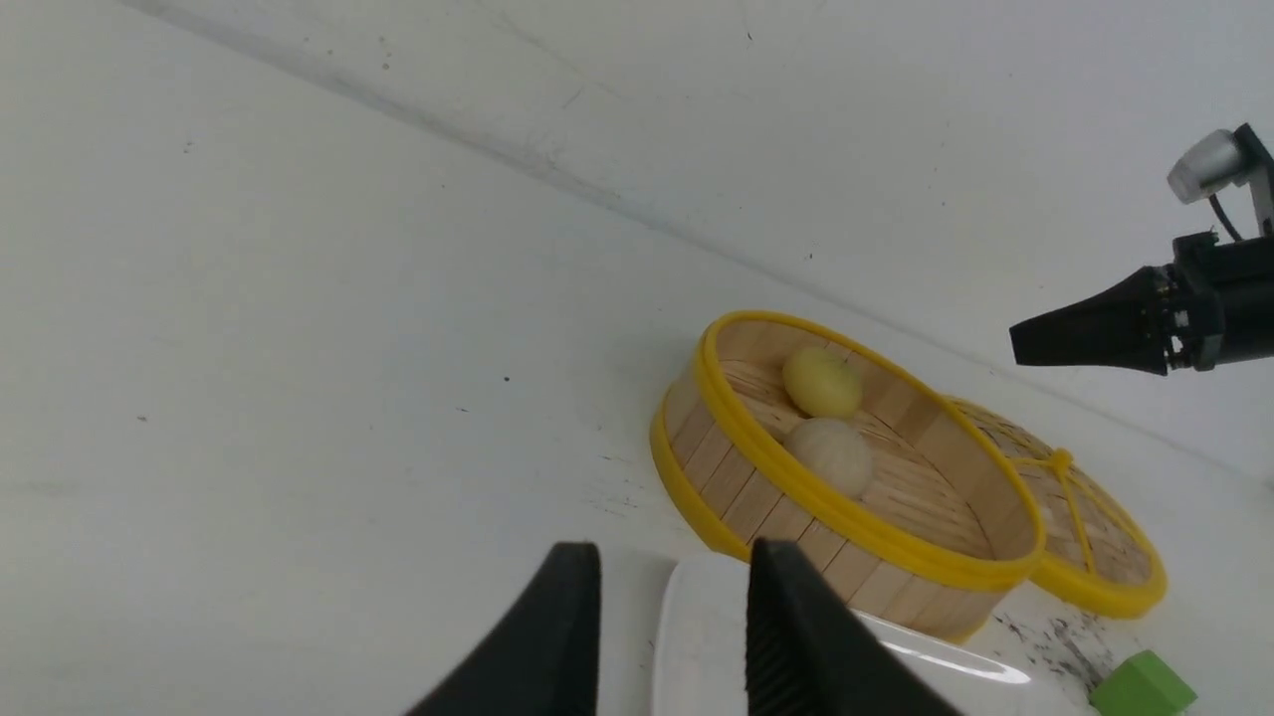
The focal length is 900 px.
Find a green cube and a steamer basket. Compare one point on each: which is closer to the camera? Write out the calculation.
Green cube: pixel (1143, 689), depth: about 49.9 cm
Steamer basket: pixel (922, 548), depth: about 43.7 cm
Depths: 43.7 < 49.9
Answer: steamer basket
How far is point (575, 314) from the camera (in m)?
0.61
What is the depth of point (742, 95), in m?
0.78
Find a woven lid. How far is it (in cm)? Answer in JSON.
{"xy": [1099, 570], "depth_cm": 61.9}
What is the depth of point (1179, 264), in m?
0.46
